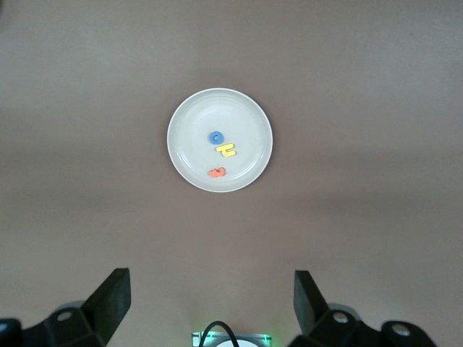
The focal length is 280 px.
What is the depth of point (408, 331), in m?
0.093
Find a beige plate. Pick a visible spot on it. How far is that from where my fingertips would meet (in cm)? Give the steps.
Where the fingertips would meet: pixel (214, 276), depth ≈ 16.4 cm
Beige plate: pixel (189, 163), depth ≈ 56.2 cm
Forward = object depth - fingertip depth = 56.2 - 16.4 = 39.8 cm
Right of the fingertips ≈ -7.6 cm
Down from the fingertips ≈ -8.3 cm
Total distance = √(forward² + right² + down²) = √(39.8² + (-7.6)² + (-8.3)²) = 41.4 cm
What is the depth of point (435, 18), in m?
0.477
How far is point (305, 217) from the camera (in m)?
0.590
